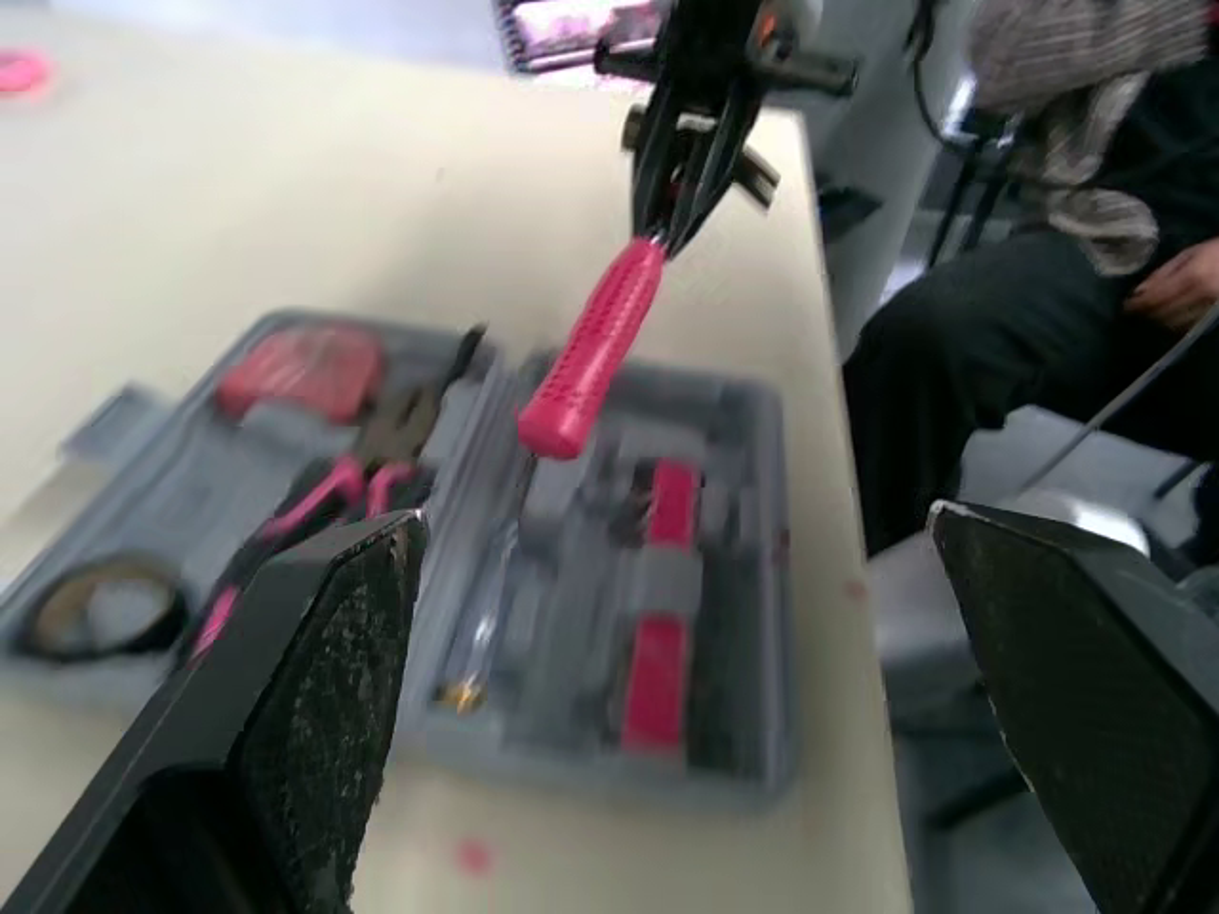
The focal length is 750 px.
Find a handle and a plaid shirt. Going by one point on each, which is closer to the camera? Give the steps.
Handle: at (557, 419), depth ≈ 23.1 cm
Plaid shirt: at (1069, 65), depth ≈ 86.7 cm
Depths: 23.1 < 86.7
Answer: handle
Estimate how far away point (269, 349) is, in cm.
32.3
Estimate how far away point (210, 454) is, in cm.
27.9
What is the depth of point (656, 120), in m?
0.29
